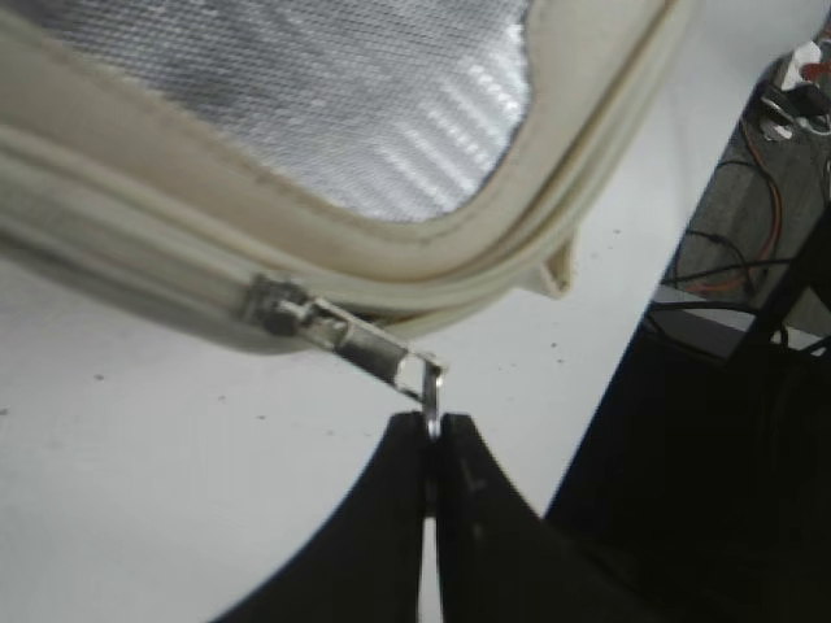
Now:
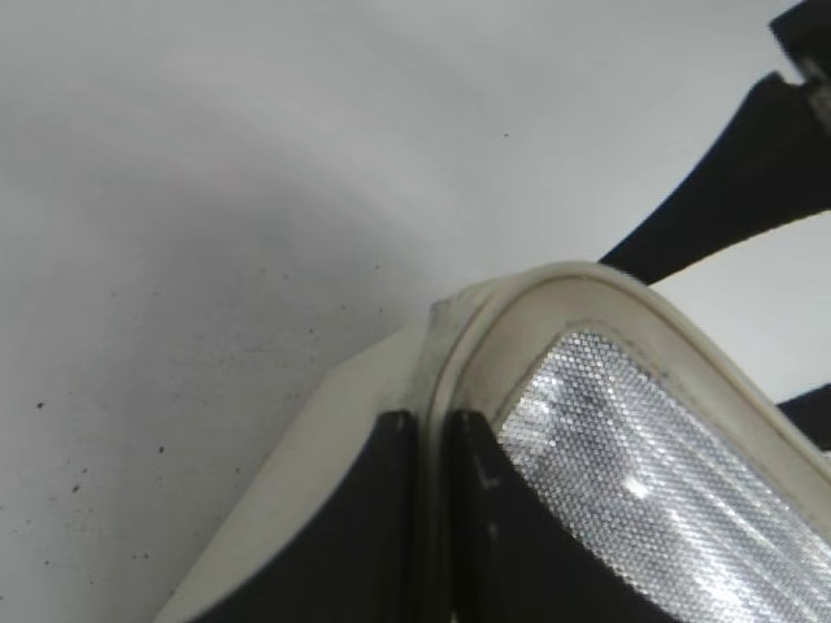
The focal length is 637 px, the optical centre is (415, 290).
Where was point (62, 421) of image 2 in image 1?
out of view
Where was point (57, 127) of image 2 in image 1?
out of view
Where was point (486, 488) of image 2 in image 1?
on the gripper
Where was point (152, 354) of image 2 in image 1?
out of view
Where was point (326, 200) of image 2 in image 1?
out of view
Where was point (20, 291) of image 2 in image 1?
out of view
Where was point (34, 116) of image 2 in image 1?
out of view
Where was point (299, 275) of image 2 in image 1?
out of view
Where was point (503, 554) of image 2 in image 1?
on the gripper
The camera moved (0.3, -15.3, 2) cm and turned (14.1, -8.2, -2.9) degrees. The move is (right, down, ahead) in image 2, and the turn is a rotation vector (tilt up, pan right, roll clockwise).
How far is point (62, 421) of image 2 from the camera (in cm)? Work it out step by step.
Same point in image 1: out of view, so can't triangulate
Depth ≈ 24.4 cm
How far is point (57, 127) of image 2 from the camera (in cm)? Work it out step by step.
Same point in image 1: out of view, so can't triangulate
Depth ≈ 26.8 cm
